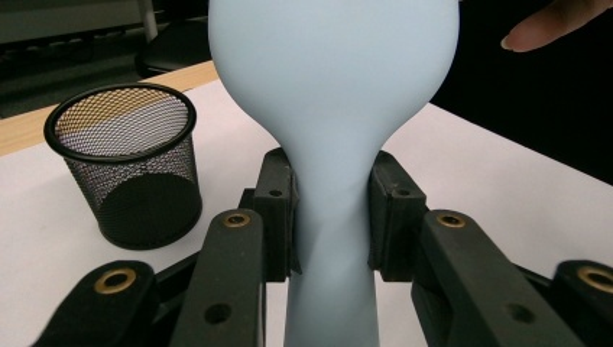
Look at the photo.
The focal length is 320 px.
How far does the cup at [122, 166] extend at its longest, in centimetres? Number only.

12.7

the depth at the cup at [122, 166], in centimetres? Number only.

18.5

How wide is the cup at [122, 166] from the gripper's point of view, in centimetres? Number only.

8.3

